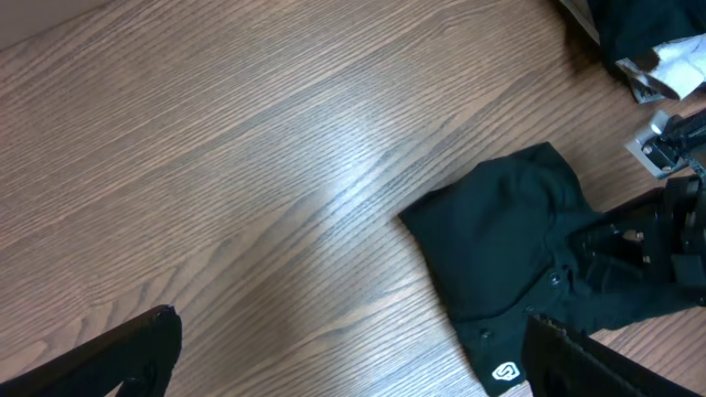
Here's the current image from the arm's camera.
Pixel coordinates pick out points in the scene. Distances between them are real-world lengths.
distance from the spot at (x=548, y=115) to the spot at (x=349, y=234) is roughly 0.246 m
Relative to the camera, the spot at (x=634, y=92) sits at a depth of 0.384 m.
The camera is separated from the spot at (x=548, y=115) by 0.378 m.
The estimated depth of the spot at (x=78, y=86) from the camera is 0.335 m.
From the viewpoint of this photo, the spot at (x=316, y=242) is 0.349 m away.
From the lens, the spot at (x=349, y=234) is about 0.352 m away.
